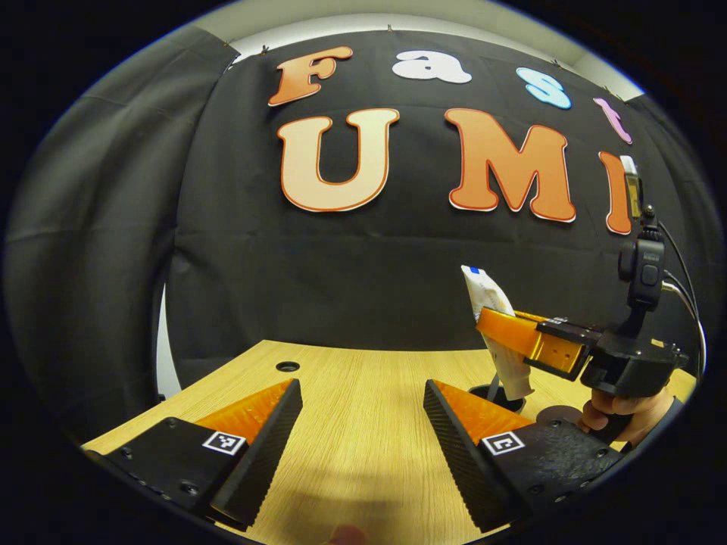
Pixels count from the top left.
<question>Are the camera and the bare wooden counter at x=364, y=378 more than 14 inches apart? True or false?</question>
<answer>True.</answer>
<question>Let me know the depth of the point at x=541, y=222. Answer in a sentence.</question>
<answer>I'd say 20.7 inches.</answer>
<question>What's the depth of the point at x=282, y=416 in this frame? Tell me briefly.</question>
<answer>Roughly 3.9 inches from the viewpoint.</answer>
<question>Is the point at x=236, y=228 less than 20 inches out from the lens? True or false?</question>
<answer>False.</answer>
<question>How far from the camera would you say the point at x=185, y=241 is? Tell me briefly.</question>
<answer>Close to 20.7 inches.</answer>
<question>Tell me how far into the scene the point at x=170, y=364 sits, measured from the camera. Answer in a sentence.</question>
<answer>The depth is 19.1 inches.</answer>
